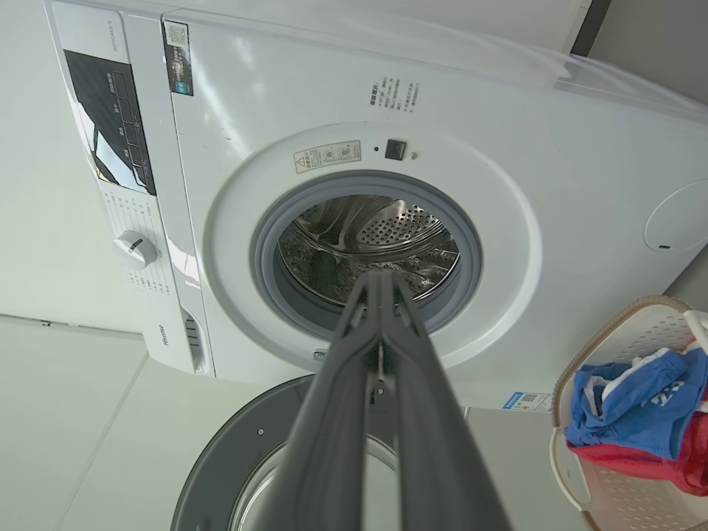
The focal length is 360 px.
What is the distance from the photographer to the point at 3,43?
2.436ft

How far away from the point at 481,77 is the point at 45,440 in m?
1.161

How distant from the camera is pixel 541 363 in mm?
642

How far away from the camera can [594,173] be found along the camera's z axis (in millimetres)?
406

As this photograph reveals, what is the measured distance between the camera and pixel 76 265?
1.080m

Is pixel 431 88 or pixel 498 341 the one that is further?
pixel 498 341

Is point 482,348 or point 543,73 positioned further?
point 482,348

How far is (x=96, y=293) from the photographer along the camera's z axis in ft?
3.760

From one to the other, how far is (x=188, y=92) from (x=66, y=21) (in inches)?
4.88

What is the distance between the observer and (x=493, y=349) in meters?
0.620

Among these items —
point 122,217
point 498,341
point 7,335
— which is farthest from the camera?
point 7,335

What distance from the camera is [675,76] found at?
0.575 m

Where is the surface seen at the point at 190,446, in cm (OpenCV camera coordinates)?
(-39.2, 43.5, 89.4)

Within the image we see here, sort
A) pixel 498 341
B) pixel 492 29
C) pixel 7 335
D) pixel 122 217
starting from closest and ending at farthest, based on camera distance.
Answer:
pixel 122 217, pixel 498 341, pixel 492 29, pixel 7 335

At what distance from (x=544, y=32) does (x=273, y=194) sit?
778 mm

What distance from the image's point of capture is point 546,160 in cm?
39.8

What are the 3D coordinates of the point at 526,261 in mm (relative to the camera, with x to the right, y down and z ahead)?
(245, -6, 510)

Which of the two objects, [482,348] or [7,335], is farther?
[7,335]

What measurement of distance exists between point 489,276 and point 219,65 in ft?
1.416

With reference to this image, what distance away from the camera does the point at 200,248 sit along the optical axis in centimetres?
50.6

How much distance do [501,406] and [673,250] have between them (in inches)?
17.24

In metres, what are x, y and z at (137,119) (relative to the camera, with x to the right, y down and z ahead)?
(-0.233, -0.158, 0.401)

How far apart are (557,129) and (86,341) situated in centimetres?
127.7
